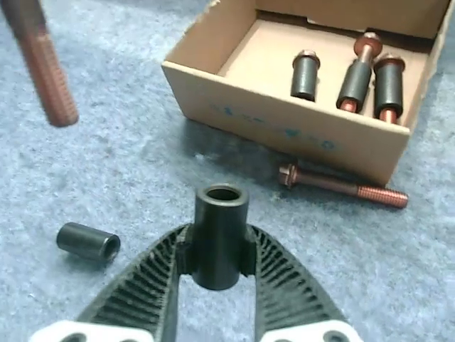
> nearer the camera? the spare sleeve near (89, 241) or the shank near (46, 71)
the shank
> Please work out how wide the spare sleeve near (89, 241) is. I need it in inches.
0.7 inches
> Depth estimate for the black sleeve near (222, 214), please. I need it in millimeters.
103 millimeters
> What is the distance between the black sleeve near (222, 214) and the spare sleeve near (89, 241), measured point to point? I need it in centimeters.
12.4 centimeters
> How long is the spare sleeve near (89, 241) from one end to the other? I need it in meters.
0.038 meters
